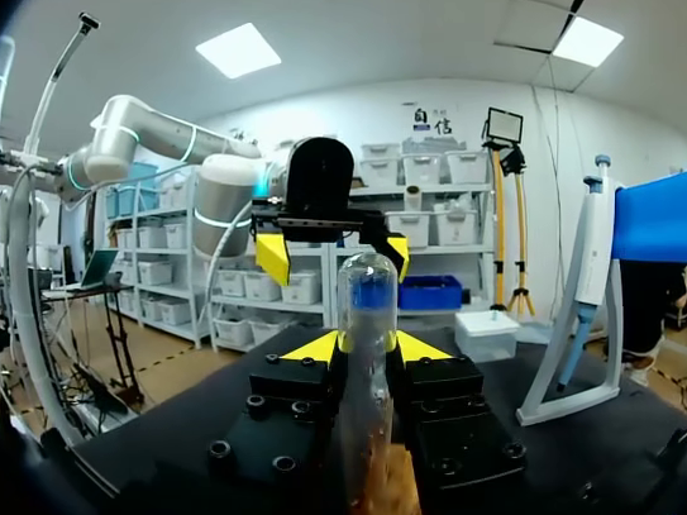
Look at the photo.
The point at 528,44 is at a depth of 1261mm.
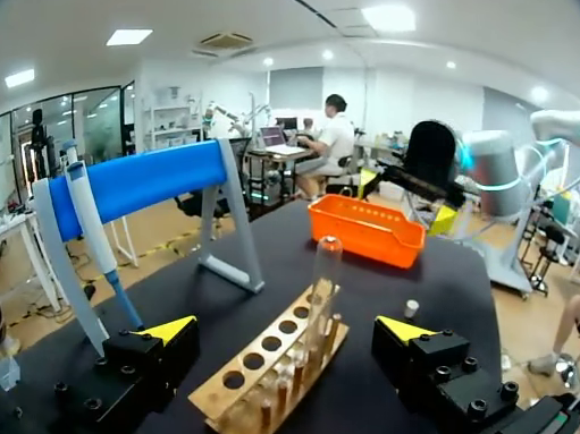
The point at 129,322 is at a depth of 318mm.
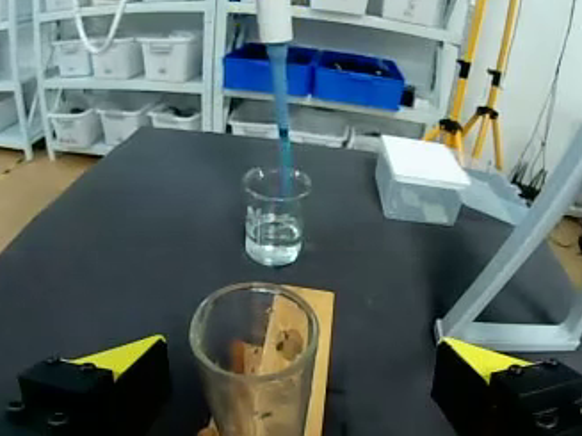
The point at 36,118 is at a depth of 2199mm.
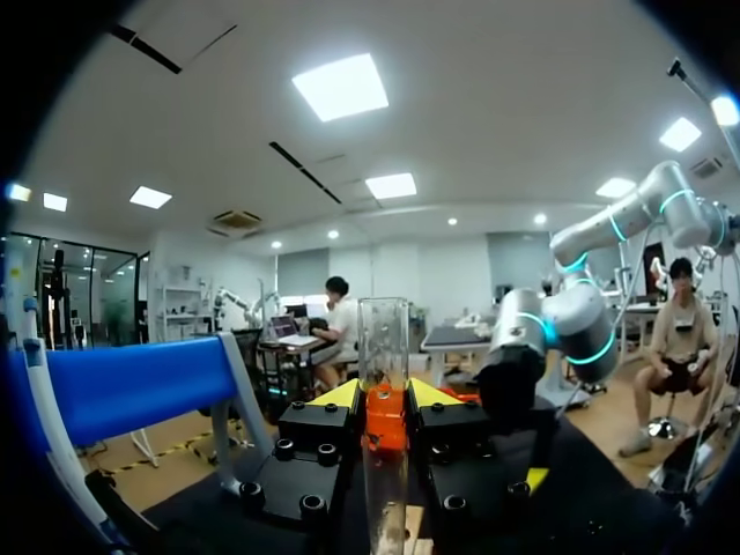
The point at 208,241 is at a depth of 4042mm.
